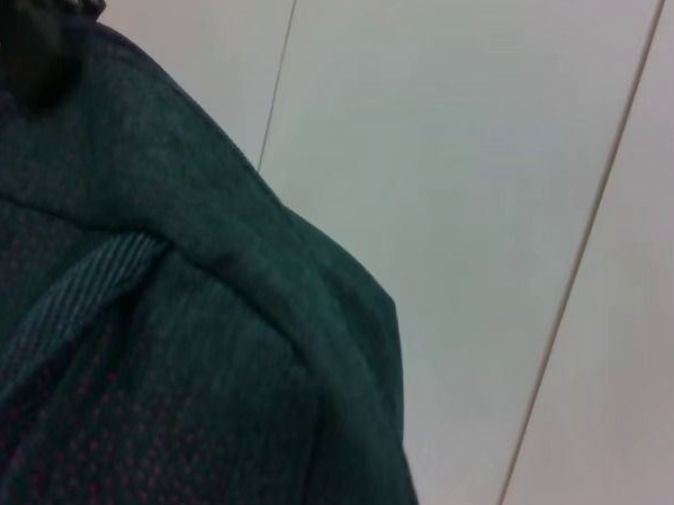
<question>From where the camera is, is the surface at (425, 195) the more distant one compared to the surface at (300, 27)? Answer yes or no.</question>
<answer>No</answer>
<question>Which is at a greater distance from the camera, the surface at (464, 66) or the surface at (666, 83)?</question>
<answer>surface at (464, 66)</answer>
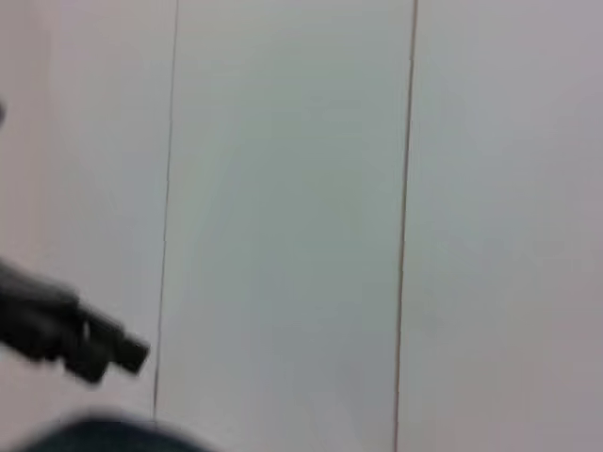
<question>From where the camera is, is the surface at (96, 113) the more distant one compared to the surface at (296, 367)? Answer yes or no.</question>
<answer>Yes</answer>
<question>Which is at a greater distance from the camera, the surface at (267, 219) or the surface at (62, 101)?</question>
<answer>surface at (62, 101)</answer>
